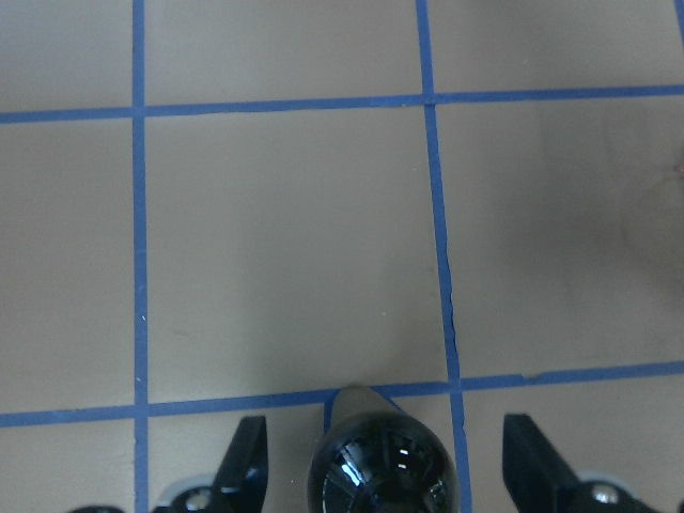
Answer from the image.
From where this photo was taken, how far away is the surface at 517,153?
438 mm
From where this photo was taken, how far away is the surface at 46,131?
421 mm
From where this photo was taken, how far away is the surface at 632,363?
422 mm
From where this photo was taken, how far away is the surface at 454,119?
439 mm
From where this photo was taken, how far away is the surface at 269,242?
419 mm
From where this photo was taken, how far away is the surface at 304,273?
418 mm
